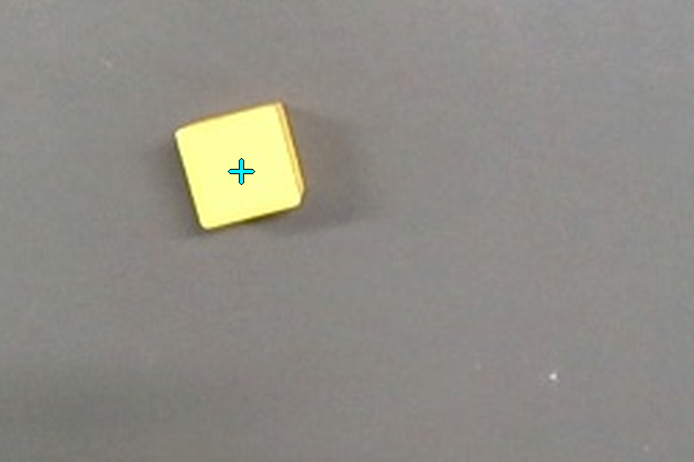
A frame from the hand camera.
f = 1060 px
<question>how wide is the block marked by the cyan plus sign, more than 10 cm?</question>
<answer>No</answer>
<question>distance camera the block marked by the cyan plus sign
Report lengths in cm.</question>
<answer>51.1</answer>
